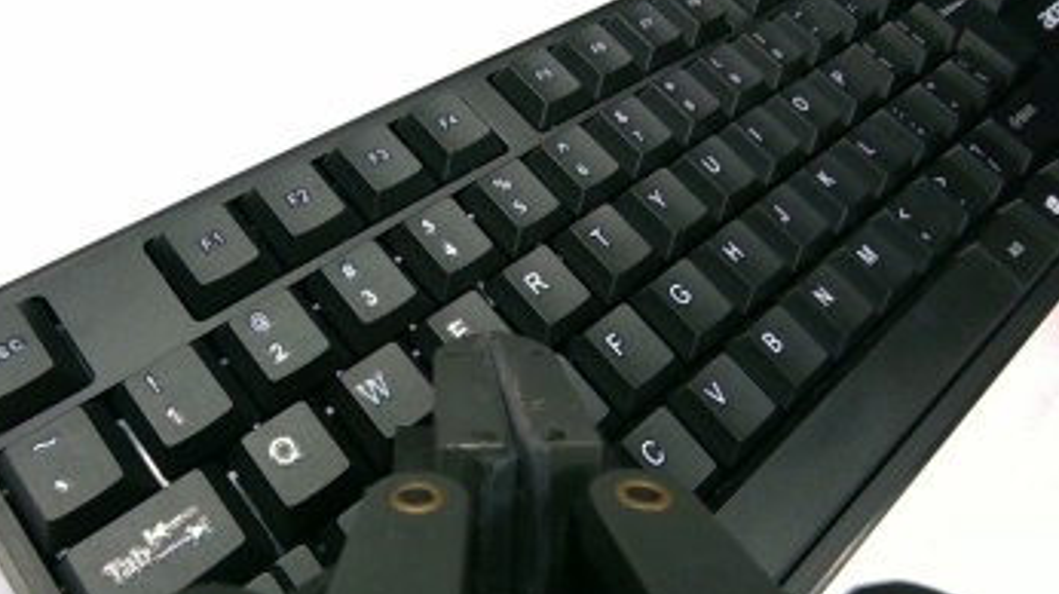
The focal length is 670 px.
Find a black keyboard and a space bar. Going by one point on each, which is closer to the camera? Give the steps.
Black keyboard: pixel (739, 191), depth ≈ 14.8 cm
Space bar: pixel (818, 466), depth ≈ 12.3 cm
Depths: 12.3 < 14.8
Closer to the camera: space bar
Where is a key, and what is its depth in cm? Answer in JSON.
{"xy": [7, 365], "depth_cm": 10.4}
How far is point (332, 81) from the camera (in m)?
0.173
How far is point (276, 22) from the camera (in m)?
0.180
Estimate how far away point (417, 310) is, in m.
0.123
